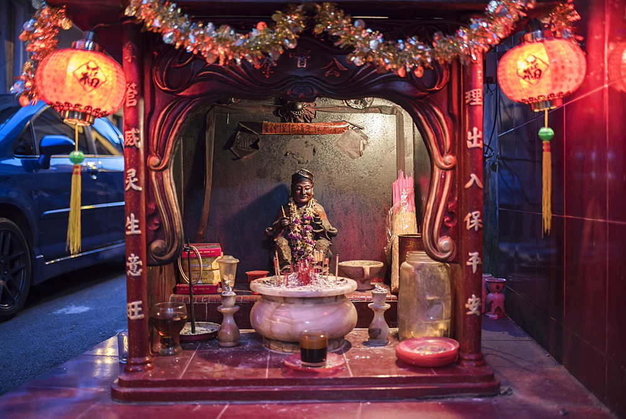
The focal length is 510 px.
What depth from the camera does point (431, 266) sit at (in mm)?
3875

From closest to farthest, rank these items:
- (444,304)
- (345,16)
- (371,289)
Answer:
(345,16) → (444,304) → (371,289)

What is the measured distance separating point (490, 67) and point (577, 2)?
1.00 metres

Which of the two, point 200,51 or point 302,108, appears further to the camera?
point 302,108

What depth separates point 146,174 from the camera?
11.4 feet

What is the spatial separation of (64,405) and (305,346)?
1521 mm

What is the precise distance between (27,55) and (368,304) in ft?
25.2

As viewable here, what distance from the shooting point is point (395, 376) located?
328cm

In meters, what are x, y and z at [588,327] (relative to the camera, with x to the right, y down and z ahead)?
(1.76, 0.76, 3.28)

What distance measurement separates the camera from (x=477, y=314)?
3.43 metres

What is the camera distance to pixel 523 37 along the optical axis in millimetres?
3160

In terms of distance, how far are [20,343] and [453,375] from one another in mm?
3855

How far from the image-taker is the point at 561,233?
3.68m

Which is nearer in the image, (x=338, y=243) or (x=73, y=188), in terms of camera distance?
(x=73, y=188)

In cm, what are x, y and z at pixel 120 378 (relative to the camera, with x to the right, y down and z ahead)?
(-123, 108, 327)

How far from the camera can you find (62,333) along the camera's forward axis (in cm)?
512

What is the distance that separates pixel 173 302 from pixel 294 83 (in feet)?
5.96

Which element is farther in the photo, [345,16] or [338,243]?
[338,243]

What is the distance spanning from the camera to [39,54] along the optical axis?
126 inches

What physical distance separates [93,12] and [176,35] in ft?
2.00

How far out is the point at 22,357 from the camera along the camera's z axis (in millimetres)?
4316

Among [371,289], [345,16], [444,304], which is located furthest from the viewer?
[371,289]

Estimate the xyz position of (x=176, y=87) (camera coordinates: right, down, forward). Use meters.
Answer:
(-0.93, -0.83, 3.47)
